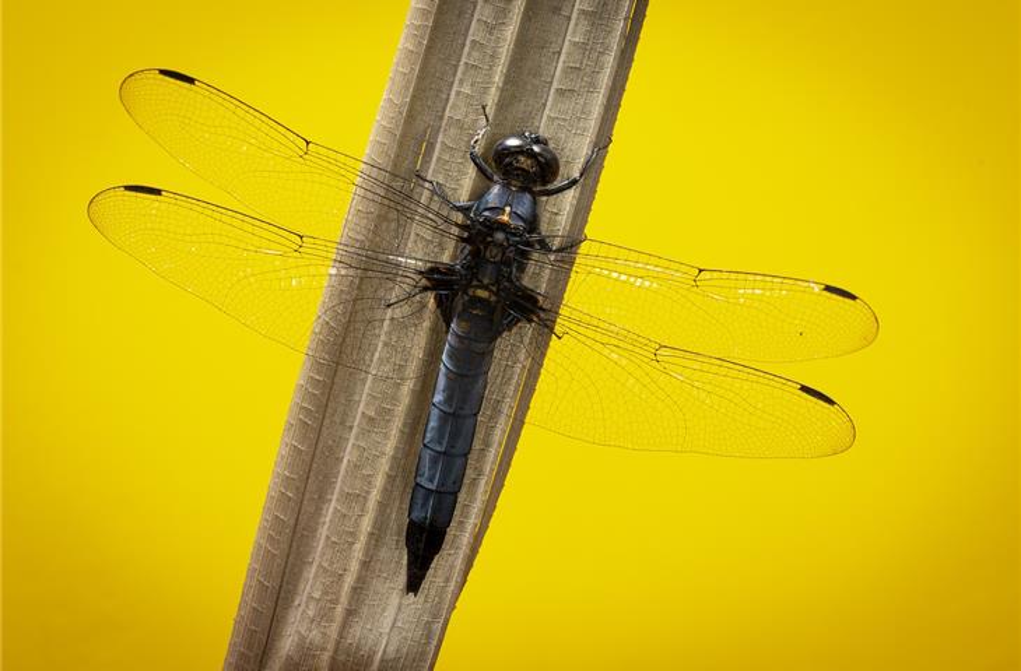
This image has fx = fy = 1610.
> camera to the dragonfly at 480,294 distance pls
6.5 inches
> What's the distance to the surface at 376,460 from the camera position?
6.7 inches
> Measure the straight-line distance from the dragonfly at 480,294 to the surface at 688,404.
1.0 inches
> What's the distance between the surface at 376,460 and the surface at 493,25?
1.8 inches
